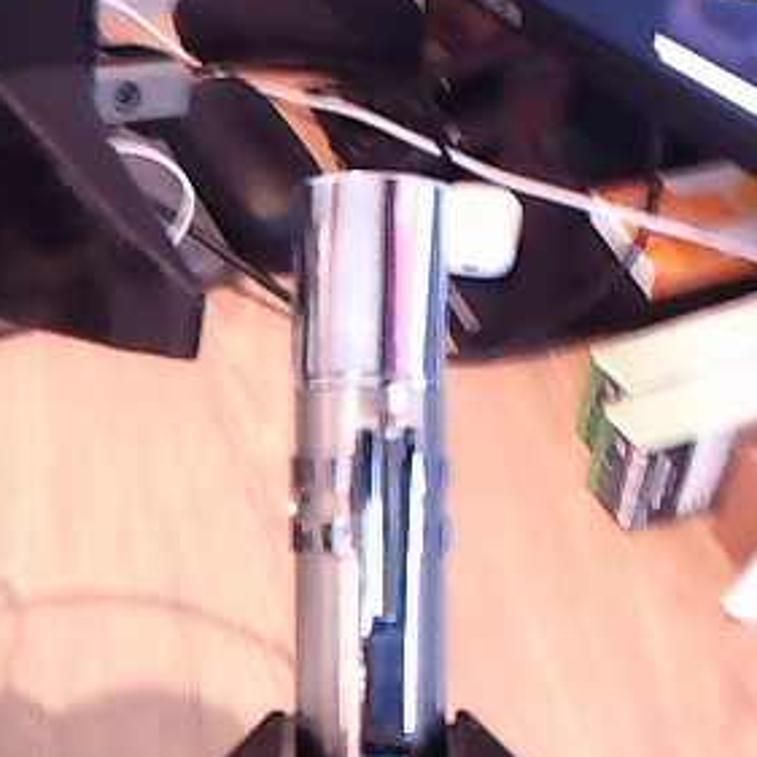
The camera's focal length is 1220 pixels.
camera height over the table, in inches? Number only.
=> 16
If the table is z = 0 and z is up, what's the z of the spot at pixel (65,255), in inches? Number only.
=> 12
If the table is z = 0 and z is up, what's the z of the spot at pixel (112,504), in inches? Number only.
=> 0
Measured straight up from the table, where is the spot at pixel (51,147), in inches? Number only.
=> 12
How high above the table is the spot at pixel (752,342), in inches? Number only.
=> 2
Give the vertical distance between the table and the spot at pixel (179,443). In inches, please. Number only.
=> 0
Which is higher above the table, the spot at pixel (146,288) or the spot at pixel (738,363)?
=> spot at pixel (146,288)
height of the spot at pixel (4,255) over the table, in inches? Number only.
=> 11
